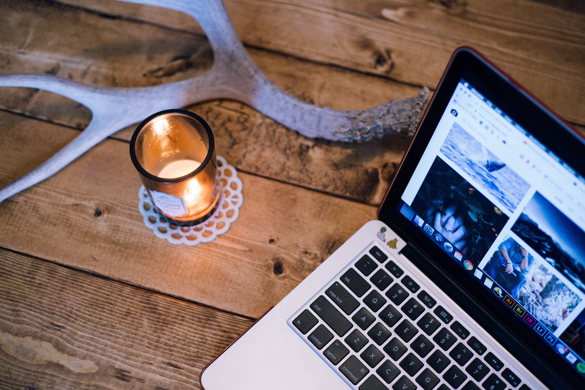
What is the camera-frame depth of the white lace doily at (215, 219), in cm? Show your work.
Edges: (143, 222), (242, 183)
Actual size parallel to the image plane ≈ 16.6 cm
Size in pixels = √((242 - 143)² + (222 - 183)²) = 106 px
Focal length ≈ 390 px
Distance = focal length × actual size / size in pixels = 390 × 16.6 / 106 = 61.1 cm
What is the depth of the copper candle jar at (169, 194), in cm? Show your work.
Edges: (175, 109), (175, 224)
Actual size parallel to the image plane ≈ 16.4 cm
Size in pixels = 224 - 109 = 115 px
Distance = focal length × actual size / size in pixels = 390 × 16.4 / 115 = 55.6 cm
